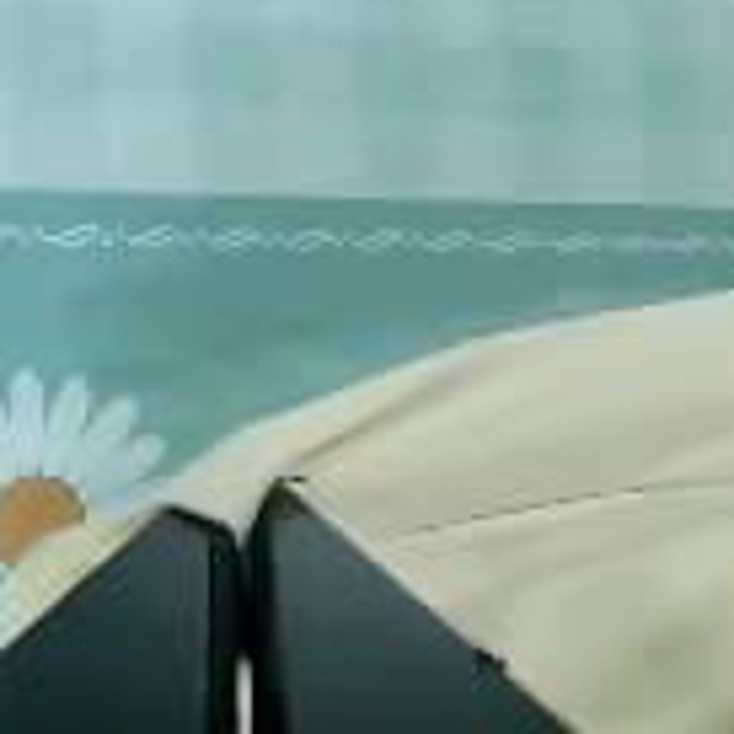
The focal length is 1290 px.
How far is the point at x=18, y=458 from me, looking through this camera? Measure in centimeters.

48.6 cm

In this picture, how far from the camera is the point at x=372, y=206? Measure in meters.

0.571 m

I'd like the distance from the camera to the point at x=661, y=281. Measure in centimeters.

63.6 cm

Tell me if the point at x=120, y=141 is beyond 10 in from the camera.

Yes

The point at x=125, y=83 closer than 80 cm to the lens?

Yes

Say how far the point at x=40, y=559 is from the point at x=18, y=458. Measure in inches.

1.6 in

